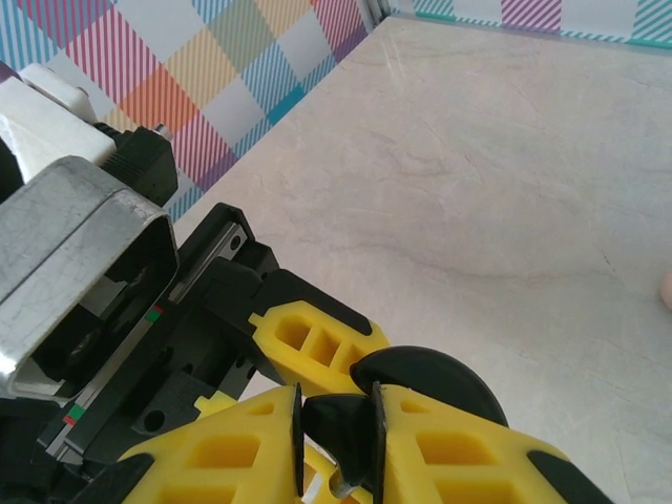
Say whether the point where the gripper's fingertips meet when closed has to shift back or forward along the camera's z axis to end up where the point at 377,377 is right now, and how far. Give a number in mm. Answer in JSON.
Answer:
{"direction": "forward", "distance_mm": 22}

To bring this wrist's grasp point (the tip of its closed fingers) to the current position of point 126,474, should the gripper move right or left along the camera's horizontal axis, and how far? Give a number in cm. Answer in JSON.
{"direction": "left", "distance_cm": 3.0}

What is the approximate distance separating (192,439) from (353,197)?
472 millimetres

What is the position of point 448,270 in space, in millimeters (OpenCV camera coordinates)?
(120, 17, 420)

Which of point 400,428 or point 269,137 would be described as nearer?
point 400,428

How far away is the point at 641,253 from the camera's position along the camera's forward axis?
13.94 inches

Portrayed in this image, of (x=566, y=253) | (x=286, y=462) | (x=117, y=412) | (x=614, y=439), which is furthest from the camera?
(x=566, y=253)

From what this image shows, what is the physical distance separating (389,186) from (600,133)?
0.758 ft

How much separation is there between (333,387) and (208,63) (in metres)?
0.632

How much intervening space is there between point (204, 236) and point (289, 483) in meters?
0.101

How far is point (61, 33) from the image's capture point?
1.646ft

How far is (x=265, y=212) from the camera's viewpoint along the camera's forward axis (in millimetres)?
578

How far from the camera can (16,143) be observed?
0.293ft

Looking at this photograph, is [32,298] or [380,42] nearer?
[32,298]

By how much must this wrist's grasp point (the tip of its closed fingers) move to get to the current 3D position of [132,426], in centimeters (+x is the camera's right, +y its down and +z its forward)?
(-5.8, 1.4, 2.4)

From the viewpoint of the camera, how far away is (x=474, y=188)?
46.0 cm

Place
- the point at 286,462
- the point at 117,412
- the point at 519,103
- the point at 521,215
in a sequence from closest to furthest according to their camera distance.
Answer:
the point at 286,462 → the point at 117,412 → the point at 521,215 → the point at 519,103

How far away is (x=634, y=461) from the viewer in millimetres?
286

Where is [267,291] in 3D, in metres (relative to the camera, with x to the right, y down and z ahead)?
(-0.021, 0.013, 0.136)

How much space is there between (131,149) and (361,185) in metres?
0.451

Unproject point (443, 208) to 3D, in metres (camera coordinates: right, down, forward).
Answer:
(0.126, -0.050, 0.462)

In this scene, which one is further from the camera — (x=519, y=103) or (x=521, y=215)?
(x=519, y=103)

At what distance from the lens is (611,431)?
0.982ft

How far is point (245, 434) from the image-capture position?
0.226 feet

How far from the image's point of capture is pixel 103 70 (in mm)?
547

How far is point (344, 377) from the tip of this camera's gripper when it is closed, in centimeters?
3.7

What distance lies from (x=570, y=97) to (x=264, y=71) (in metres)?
0.467
